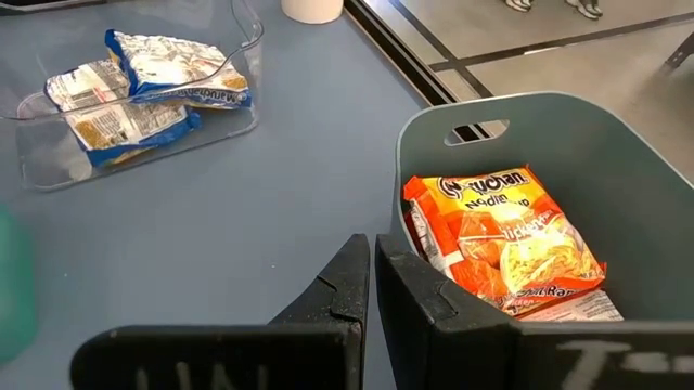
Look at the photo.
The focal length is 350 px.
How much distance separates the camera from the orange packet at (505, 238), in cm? 24.5 cm
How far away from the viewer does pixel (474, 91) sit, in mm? 1792 mm
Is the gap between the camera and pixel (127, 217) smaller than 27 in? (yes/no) Yes
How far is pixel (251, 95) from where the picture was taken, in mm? 393 mm
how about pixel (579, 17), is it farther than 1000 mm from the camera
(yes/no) Yes
